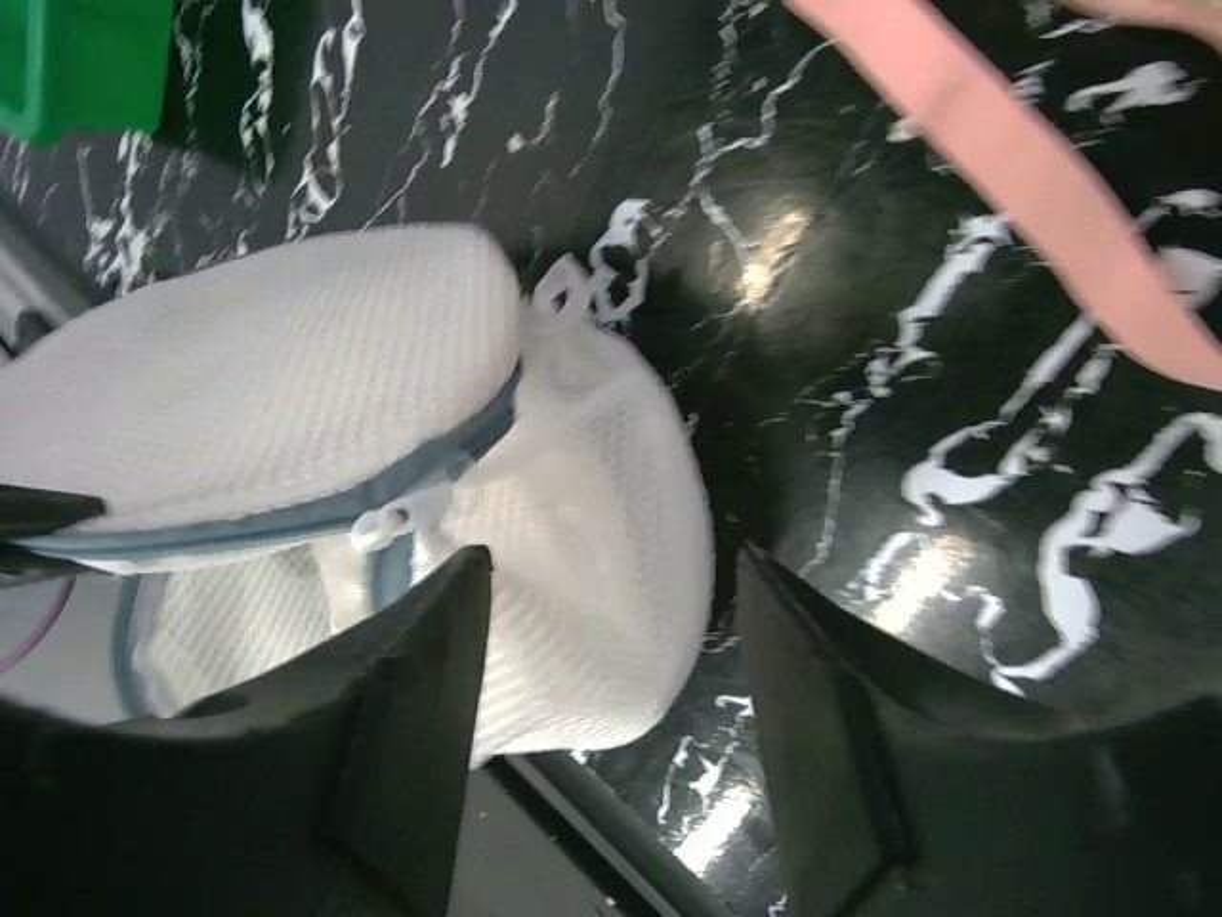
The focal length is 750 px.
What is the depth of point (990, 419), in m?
0.208
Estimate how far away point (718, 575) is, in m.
0.260
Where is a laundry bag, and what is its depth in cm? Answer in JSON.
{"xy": [308, 419], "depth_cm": 15.7}
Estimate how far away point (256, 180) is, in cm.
34.9
